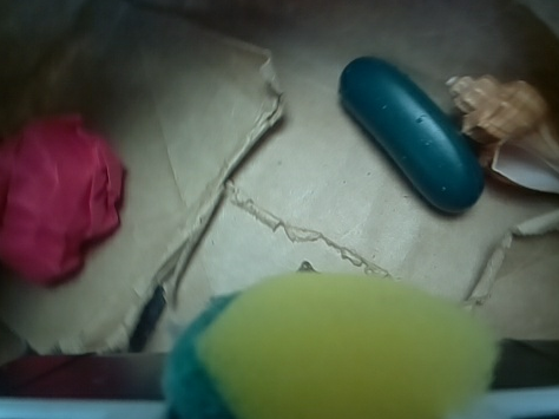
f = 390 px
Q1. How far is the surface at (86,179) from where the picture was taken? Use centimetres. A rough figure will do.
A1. Maybe 14 cm.

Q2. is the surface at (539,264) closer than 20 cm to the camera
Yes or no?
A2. Yes.

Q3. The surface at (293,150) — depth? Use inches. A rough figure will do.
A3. Maybe 6 in.

